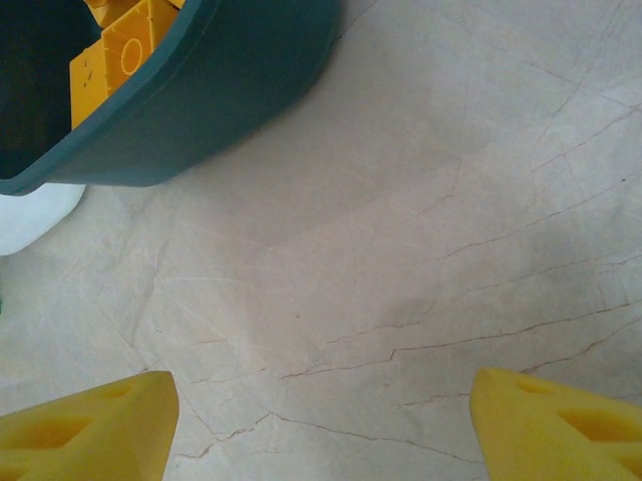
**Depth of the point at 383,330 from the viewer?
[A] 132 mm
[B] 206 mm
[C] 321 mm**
[A] 132 mm

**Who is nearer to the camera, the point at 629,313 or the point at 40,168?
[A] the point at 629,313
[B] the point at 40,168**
[A] the point at 629,313

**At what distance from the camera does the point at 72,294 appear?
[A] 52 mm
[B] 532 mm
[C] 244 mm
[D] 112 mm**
[C] 244 mm

